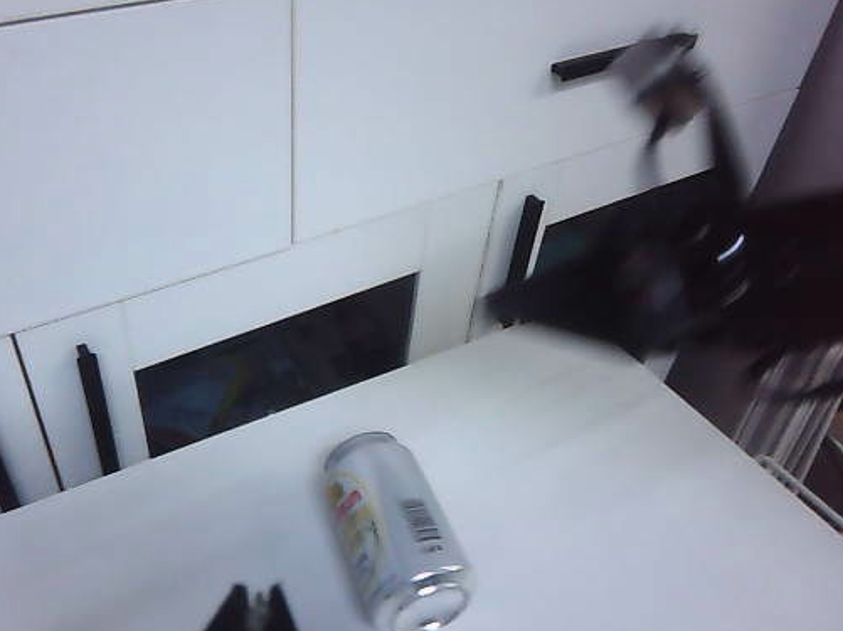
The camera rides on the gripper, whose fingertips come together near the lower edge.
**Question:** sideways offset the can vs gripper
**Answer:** Right: 5.0 cm

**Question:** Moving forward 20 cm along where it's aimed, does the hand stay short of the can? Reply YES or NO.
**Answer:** YES

